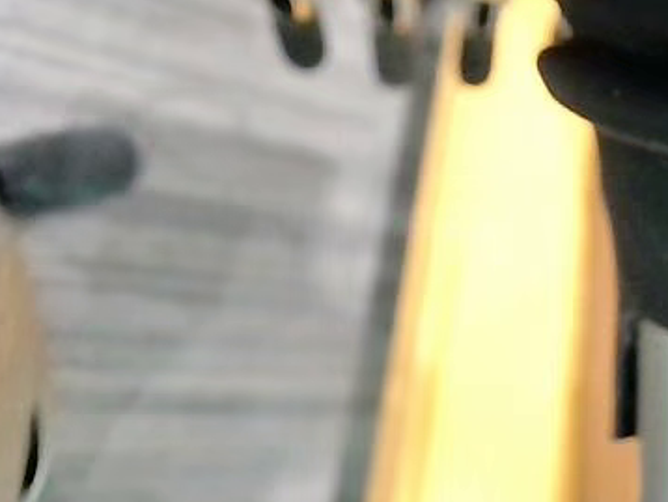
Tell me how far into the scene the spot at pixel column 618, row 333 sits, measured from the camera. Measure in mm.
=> Around 81 mm.
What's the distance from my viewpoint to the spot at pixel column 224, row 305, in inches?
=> Around 22.8 in.
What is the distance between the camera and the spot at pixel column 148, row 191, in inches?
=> Around 21.7 in.
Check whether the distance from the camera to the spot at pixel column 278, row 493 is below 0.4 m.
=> No.
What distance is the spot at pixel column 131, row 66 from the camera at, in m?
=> Around 0.542 m.
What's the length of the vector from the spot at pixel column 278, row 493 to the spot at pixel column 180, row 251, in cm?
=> Around 26.0 cm.
